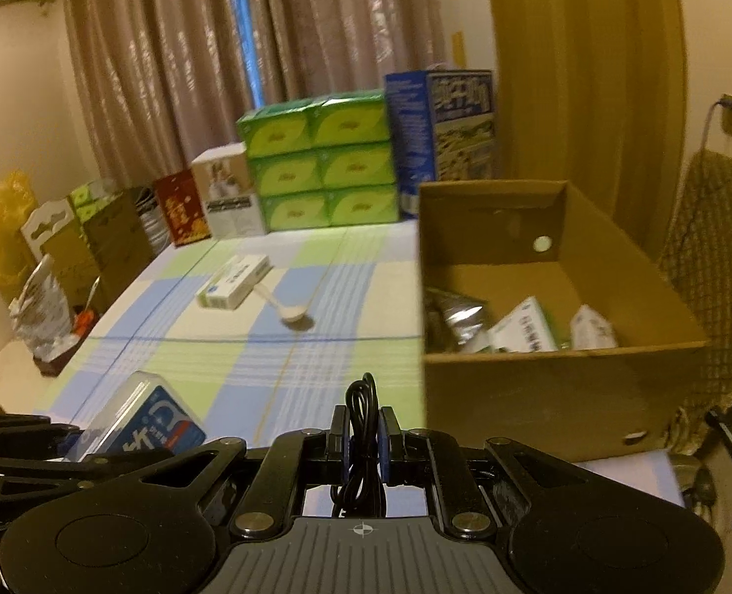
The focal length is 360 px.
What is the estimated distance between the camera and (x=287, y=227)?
0.708 m

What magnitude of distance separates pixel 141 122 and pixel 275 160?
1374 mm

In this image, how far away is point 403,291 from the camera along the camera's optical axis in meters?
0.491

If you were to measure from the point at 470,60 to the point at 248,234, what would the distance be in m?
0.724

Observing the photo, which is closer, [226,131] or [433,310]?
[433,310]

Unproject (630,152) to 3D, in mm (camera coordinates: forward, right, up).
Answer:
(639, 599, 344)

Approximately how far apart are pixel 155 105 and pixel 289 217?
1.272 metres

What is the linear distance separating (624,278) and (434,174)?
371 millimetres

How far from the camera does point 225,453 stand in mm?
76

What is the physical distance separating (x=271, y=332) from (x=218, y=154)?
0.406m

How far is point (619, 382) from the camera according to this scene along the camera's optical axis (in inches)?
7.57

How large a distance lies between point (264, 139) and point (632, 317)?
1.994ft

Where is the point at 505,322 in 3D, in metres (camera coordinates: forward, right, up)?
(0.312, 0.124, -0.021)

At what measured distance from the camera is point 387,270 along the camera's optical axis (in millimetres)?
539

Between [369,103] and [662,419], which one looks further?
[369,103]

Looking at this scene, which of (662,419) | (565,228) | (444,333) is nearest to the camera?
(662,419)

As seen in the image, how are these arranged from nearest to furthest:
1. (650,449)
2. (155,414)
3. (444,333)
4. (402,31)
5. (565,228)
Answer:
(155,414)
(650,449)
(444,333)
(565,228)
(402,31)

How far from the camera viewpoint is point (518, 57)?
1.881 feet

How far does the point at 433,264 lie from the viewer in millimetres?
526

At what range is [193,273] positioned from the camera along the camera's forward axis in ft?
2.060

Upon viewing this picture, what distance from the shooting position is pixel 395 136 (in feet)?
1.960

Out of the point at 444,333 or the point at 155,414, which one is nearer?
the point at 155,414

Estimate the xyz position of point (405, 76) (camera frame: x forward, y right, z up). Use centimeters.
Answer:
(51.7, 6.4, 35.6)
